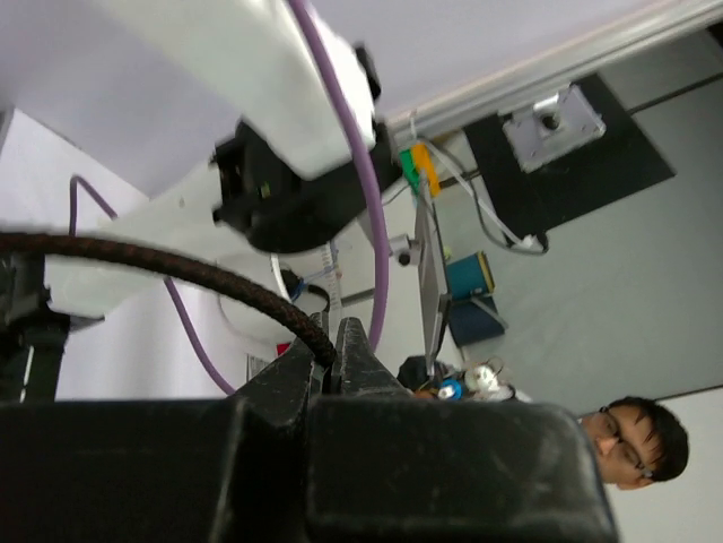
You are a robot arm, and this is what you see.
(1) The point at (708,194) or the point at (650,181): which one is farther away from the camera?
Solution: point at (708,194)
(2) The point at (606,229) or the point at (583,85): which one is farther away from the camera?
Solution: point at (606,229)
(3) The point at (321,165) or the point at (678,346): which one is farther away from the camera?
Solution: point at (678,346)
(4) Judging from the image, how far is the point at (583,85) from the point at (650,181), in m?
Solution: 0.21
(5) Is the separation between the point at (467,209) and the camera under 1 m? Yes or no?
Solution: no
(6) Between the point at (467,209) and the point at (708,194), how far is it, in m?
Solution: 1.22
